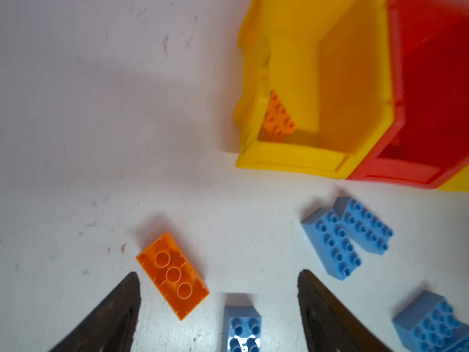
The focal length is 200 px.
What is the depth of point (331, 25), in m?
0.226
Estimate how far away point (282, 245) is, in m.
0.216
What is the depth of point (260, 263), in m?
0.209
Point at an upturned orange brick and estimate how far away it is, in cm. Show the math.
Pixel: (172, 276)
Endpoints: (151, 243), (196, 306)
Size in pixels = √((196 - 151)² + (306 - 243)²) = 77 px
Actual size ≈ 6.5 cm
Distance from the camera = focal length · actual size / size in pixels = 200 · 6.5 / 77 = 16.9 cm
